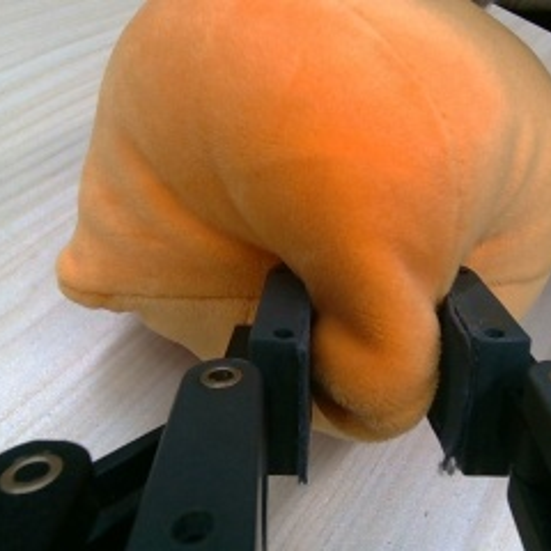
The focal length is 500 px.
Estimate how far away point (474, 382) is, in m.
0.077
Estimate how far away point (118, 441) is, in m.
0.140
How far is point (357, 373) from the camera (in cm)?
8.4
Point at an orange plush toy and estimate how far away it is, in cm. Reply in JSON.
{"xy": [334, 136], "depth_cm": 7.7}
